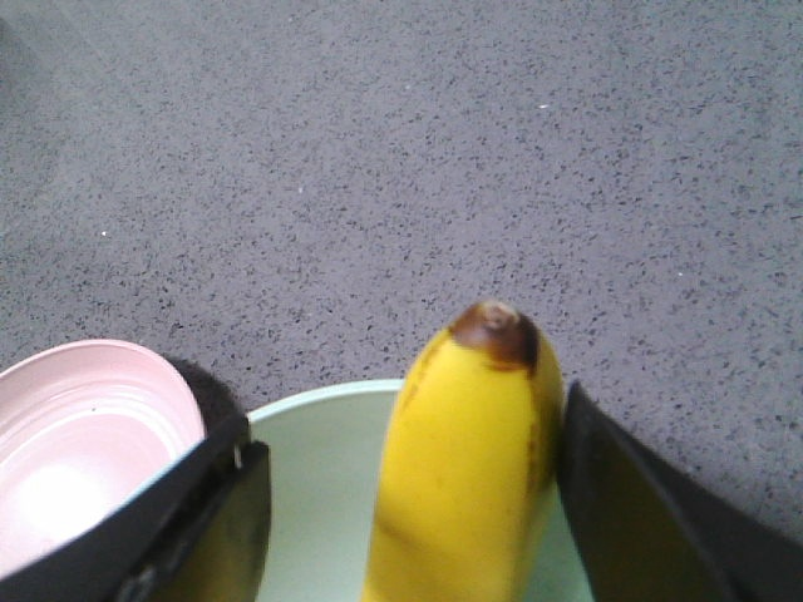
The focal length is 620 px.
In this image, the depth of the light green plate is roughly 0.19 m.
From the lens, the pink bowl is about 0.32 m away.
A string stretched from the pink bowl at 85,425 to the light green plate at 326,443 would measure 0.19 m.
